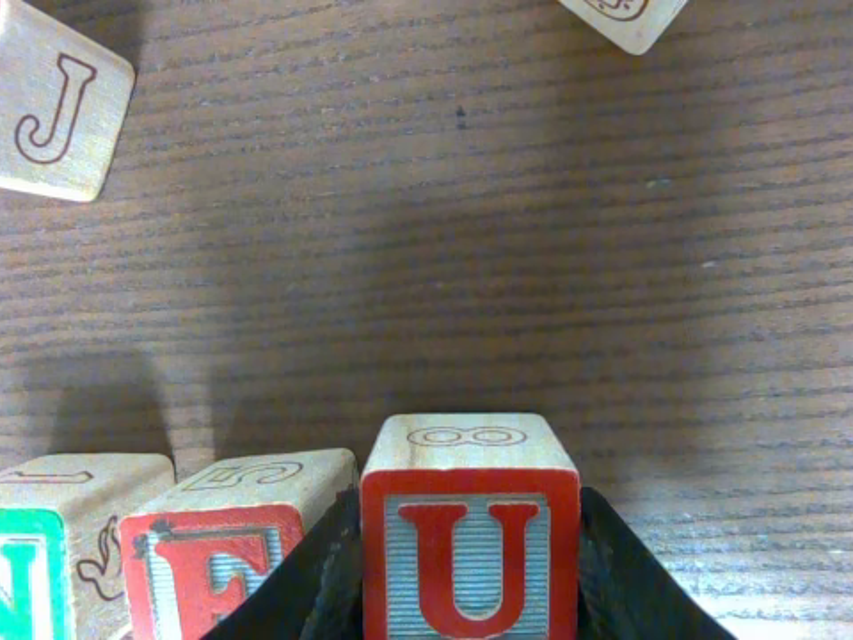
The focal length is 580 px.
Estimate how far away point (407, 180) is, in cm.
11.0
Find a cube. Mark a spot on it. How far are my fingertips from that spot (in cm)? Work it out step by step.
Where the fingertips would meet: pixel (452, 525), depth ~ 9.5 cm
Cube: pixel (468, 480), depth ~ 7.8 cm
Forward = object depth - fingertip depth = 7.8 - 9.5 = -1.7 cm
Right of the fingertips ~ 0.2 cm
Down from the fingertips ~ -1.2 cm
Total distance = sqrt(forward**2 + right**2 + down**2) = sqrt((-1.7)**2 + 0.2**2 + (-1.2)**2) = 2.1 cm
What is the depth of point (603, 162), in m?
0.106
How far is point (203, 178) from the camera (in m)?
0.114
